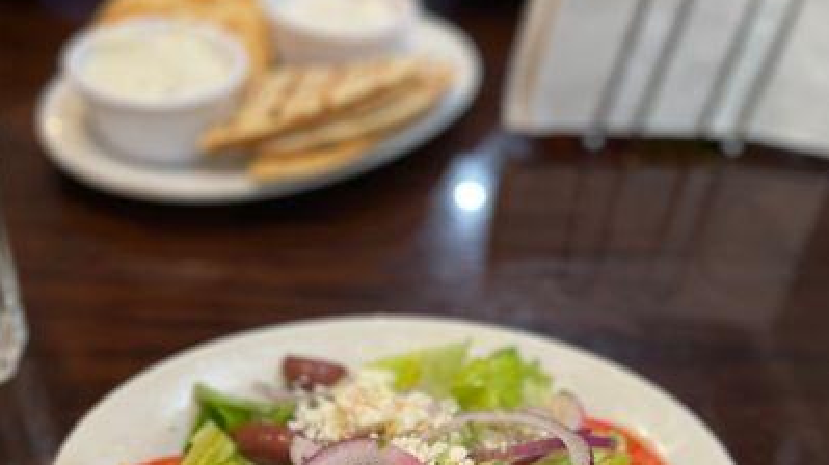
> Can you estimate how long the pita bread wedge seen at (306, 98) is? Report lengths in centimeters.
approx. 11.0 cm
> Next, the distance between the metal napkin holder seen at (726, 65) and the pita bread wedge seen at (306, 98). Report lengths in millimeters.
approx. 214 mm
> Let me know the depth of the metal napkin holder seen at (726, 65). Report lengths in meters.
approx. 0.784 m
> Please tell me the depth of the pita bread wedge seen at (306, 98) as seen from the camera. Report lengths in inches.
approx. 29.6 in
